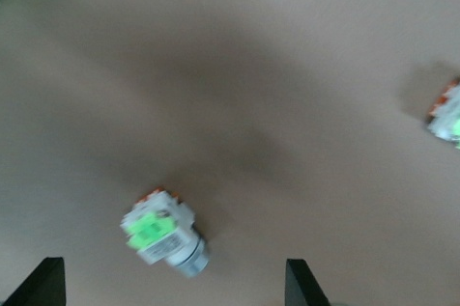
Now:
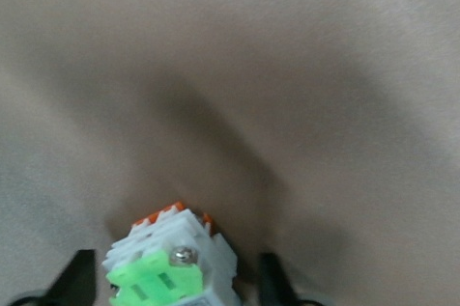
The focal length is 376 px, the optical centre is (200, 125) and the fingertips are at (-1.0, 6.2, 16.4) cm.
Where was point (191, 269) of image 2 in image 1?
[167, 220]
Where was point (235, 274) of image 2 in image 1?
[193, 221]
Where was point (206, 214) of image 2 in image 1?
[175, 192]
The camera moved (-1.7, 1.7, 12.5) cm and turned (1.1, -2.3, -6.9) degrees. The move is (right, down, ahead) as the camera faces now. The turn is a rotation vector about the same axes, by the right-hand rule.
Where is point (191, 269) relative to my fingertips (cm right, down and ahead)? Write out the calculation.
Same point in image 1: (167, 220)
Lens distortion: small
Corrected for the turn = (167, 220) rotated by (-1.1, 2.3, 6.9) degrees = (170, 224)
Shift in y = 224 - 269 = -45 px
Pixels from centre = 224 - 125 = 99 px
Depth = (focal length * move down - pixels from centre * move ahead) / shift = (376 * 1.7 - 99 * 12.5) / (-45) = (639.2 - 1237.5) / (-45) = -598.3 / (-45) = 13.3 cm
Right of the camera = (x - centre x) * depth / focal length = (191 - 200) * 13.3 / 376 = -0.3 cm
Down from the camera = (y - centre y) * depth / focal length = (269 - 125) * 13.3 / 376 = 5.1 cm
From the fingertips = (right, down, depth) - fingertips = (-0.3, 5.1, 13.3) - (-1.0, 6.2, 16.4) = (0.7, -1.1, -3.1) cm
Between the fingers? maybe
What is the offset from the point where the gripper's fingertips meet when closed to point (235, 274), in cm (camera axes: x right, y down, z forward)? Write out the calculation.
Same point in image 1: (193, 221)
Lens distortion: small
Corrected for the turn = (193, 221) rotated by (-1.1, 2.3, 6.9) degrees = (196, 228)
Shift in y = 228 - 274 = -46 px
Pixels from centre = 228 - 125 = 103 px
Depth = (focal length * move down - pixels from centre * move ahead) / shift = (376 * 1.7 - 103 * 12.5) / (-46) = (639.2 - 1287.5) / (-46) = -648.3 / (-46) = 14.1 cm
Right of the camera = (x - centre x) * depth / focal length = (235 - 200) * 14.1 / 376 = 1.3 cm
Down from the camera = (y - centre y) * depth / focal length = (274 - 125) * 14.1 / 376 = 5.6 cm
From the fingertips = (right, down, depth) - fingertips = (1.3, 5.6, 14.1) - (-1.0, 6.2, 16.4) = (2.3, -0.6, -2.3) cm
Between the fingers? maybe
